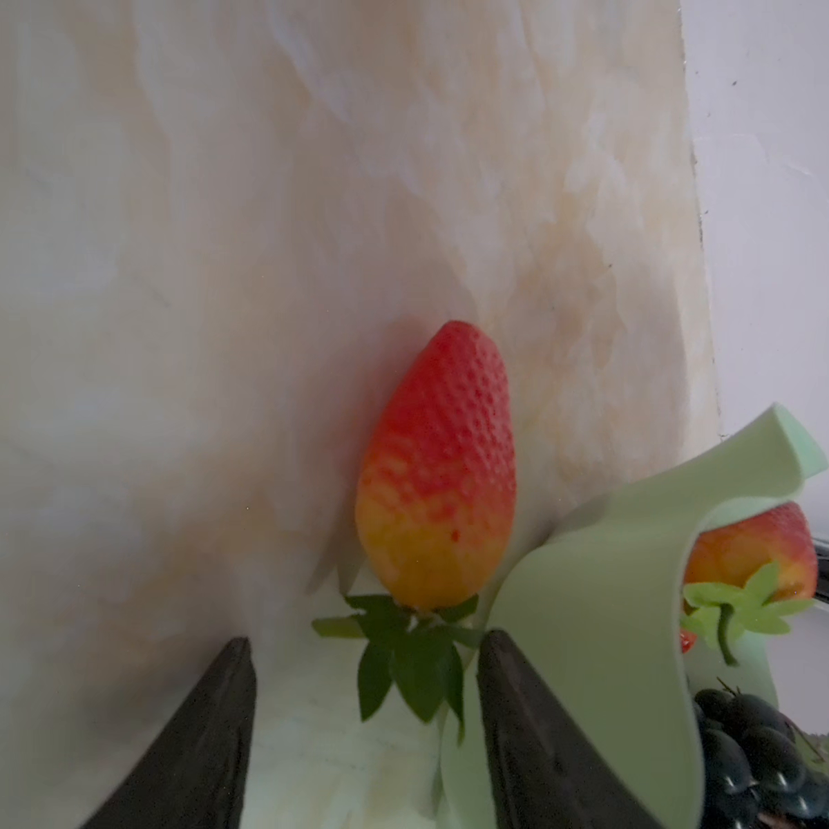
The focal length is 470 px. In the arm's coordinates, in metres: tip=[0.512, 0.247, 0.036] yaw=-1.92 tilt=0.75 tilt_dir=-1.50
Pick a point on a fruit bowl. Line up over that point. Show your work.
Fruit bowl: pixel (585, 606)
Where the gripper would land: (360, 659)
Gap right in the picture ≈ 0.053 m
Gap up in the picture ≈ -0.001 m
Picture right, in the arm's axes = (cos(yaw), sin(yaw)) = (cos(-1.92), sin(-1.92)) = (-0.342, -0.940)
Picture up, in the arm's axes = (-sin(yaw), cos(yaw)) = (0.940, -0.342)
Move = gap right * picture right + gap up * picture up = 0.053 * (-0.342, -0.940) + (-0.001) * (0.940, -0.342) = (-0.019, -0.049) m
New position = tip + move = (0.512, 0.247) + (-0.019, -0.049) = (0.493, 0.198) m
Length of the move = sqrt((-0.019)^2 + (-0.049)^2) = 0.053 m
Lined up already (within 0.02 m)? 0.053 >= 0.02, so no
